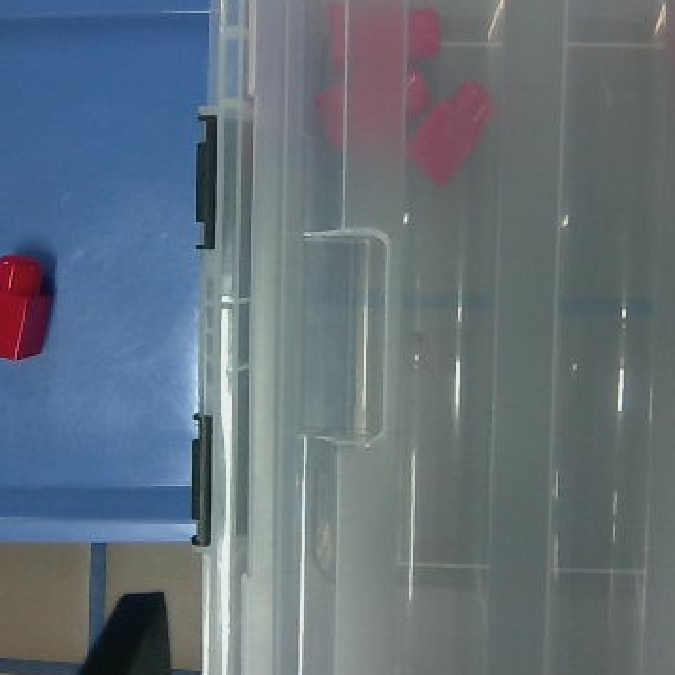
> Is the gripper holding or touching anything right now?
No, the dark gripper finger at the bottom edge does not appear to be holding or touching anything.
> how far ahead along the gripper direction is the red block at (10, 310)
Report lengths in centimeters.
approx. 33.4 centimetres
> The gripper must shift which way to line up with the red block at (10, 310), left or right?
left
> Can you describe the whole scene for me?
A clear, slightly cloudy plastic container with dark clips along one side fills the right of the view, and red or pinkish blocks show through it. On the left is a blue surface with a red block on it. A dark gripper finger pokes in at the bottom, near a tan area with blue lines.
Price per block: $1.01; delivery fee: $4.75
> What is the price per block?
The price per block is $1.01.
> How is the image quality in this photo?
The picture is slightly soft, with some bright glare reflecting off the plastic.
